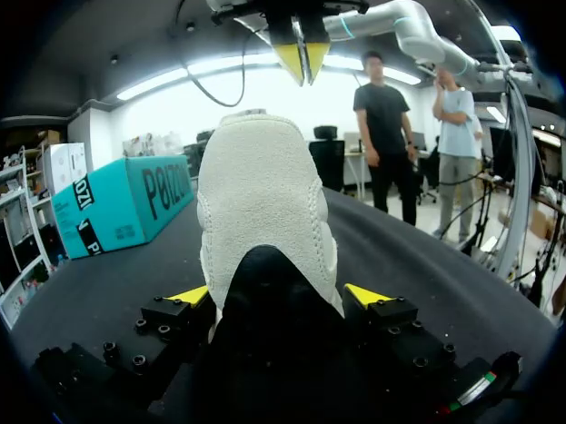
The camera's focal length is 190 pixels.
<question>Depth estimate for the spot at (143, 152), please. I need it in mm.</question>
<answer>Around 2593 millimeters.</answer>
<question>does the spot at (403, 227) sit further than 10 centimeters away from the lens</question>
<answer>Yes.</answer>
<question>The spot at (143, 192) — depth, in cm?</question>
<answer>Around 28.7 centimeters.</answer>
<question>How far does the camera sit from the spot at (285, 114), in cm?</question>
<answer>Around 295.1 centimeters.</answer>
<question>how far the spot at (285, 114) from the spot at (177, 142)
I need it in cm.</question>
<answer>Around 180.9 centimeters.</answer>
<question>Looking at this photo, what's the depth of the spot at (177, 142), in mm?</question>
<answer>Around 2484 millimeters.</answer>
